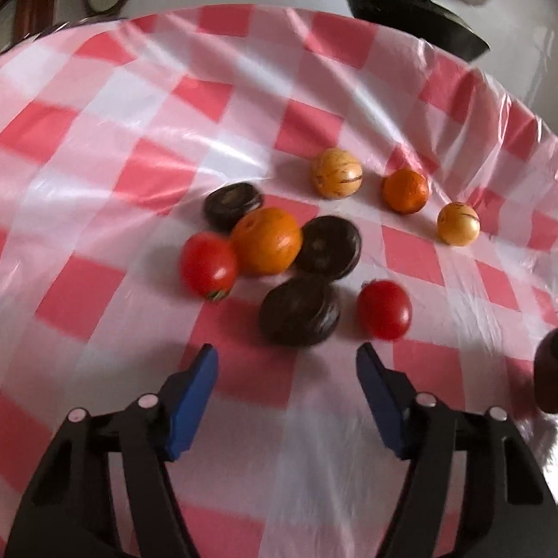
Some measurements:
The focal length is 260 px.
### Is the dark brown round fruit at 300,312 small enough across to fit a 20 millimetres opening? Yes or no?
No.

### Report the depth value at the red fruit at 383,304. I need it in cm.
13.4 centimetres.

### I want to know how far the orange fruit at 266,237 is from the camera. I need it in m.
0.139 metres.

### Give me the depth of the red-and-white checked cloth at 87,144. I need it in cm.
12.4 centimetres.

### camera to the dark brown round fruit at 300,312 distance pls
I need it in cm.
12.3 centimetres.

